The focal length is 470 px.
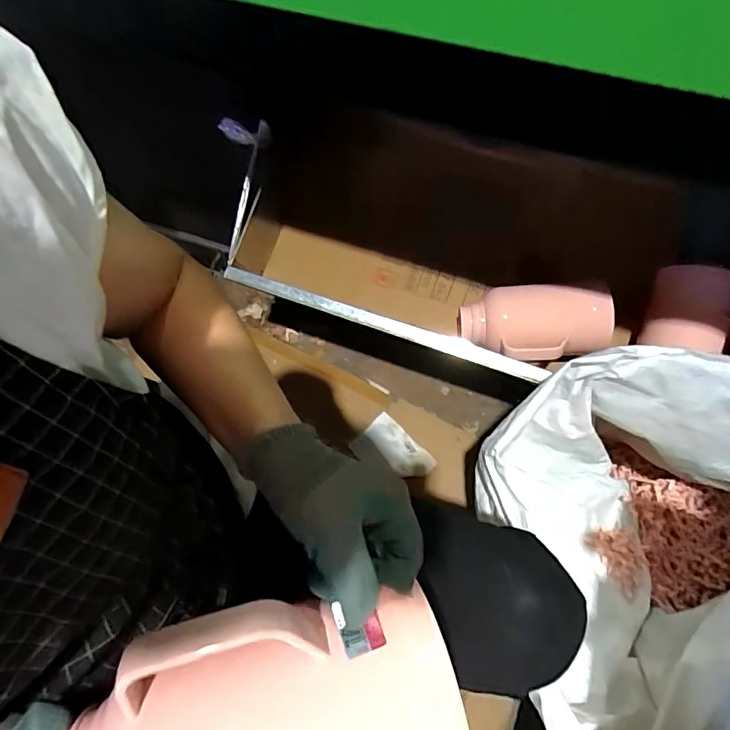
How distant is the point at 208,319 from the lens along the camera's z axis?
14.62 inches

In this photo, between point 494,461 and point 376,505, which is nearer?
point 376,505

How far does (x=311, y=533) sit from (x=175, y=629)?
0.09 m

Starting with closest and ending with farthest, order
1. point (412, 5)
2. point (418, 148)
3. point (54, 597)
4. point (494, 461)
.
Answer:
1. point (54, 597)
2. point (412, 5)
3. point (494, 461)
4. point (418, 148)

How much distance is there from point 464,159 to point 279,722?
77.0 cm

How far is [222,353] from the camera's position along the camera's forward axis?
13.62 inches

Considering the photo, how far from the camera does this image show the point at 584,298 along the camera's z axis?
28.89 inches

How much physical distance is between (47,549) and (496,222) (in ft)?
2.68

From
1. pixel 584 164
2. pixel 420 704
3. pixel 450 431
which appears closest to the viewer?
pixel 420 704

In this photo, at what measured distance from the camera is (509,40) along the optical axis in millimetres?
345

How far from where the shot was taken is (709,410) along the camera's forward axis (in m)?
0.58

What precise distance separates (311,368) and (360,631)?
719 mm

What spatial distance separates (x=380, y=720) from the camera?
281 mm

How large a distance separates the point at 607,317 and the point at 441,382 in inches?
12.85

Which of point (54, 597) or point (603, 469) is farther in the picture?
point (603, 469)

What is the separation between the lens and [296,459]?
1.003ft

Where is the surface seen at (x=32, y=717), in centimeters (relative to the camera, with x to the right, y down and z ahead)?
(-19.6, 20.8, 27.5)

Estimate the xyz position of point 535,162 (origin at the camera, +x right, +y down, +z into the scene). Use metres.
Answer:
(0.268, -0.319, 0.733)

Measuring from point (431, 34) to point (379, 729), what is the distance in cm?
49.0

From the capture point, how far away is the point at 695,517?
0.79 m

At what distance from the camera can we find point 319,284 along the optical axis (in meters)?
0.90

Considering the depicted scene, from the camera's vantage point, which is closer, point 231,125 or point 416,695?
point 416,695

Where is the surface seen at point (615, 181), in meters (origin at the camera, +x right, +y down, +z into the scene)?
(0.375, -0.275, 0.700)
